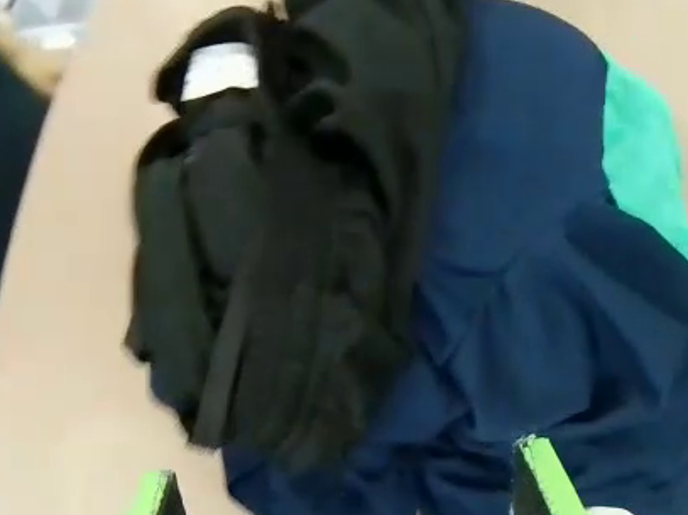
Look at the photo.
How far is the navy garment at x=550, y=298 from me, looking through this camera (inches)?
10.9 inches
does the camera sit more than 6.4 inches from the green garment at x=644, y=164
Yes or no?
yes
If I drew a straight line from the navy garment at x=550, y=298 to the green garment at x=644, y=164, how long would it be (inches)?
4.5 inches
